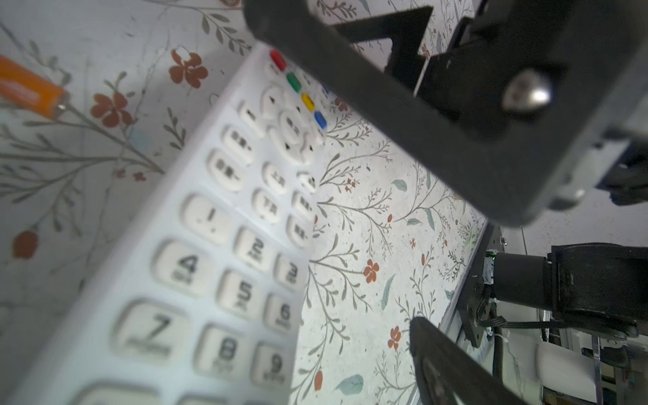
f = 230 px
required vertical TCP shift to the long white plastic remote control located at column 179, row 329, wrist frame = up 4.3 centimetres
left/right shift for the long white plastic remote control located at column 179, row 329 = left 2.6 centimetres
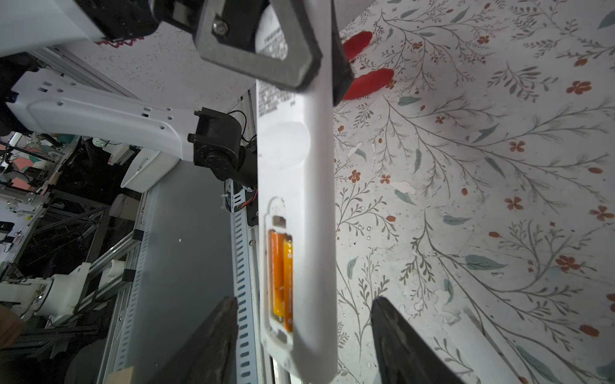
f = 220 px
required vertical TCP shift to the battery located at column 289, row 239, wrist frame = up 1.9 centimetres
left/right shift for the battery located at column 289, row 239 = left 0.6 centimetres
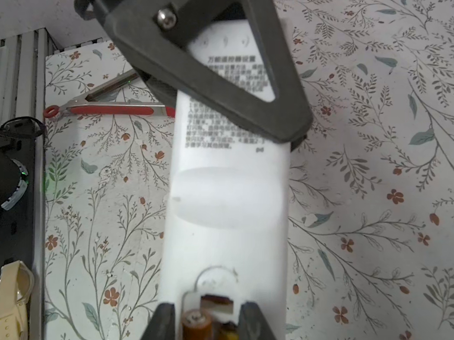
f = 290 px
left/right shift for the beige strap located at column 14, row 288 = left 17.7 centimetres
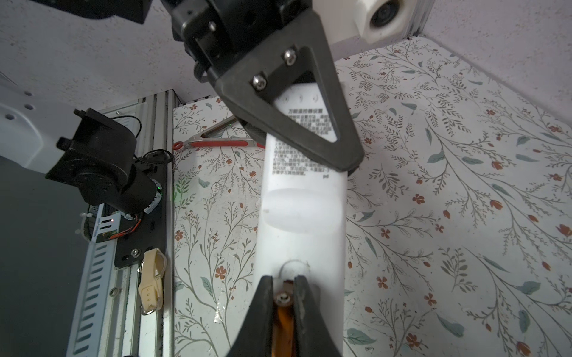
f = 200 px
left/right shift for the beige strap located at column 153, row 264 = left 17.2 centimetres
